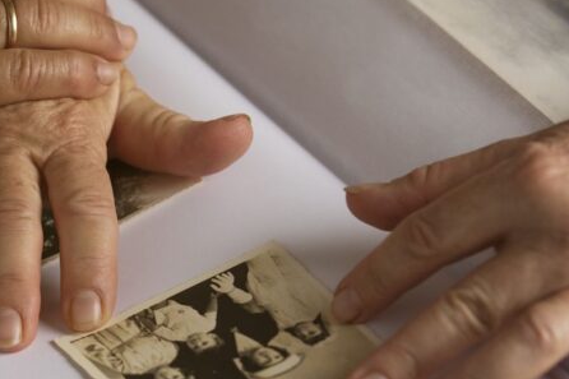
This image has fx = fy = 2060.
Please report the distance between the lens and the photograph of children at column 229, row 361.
28.9 inches
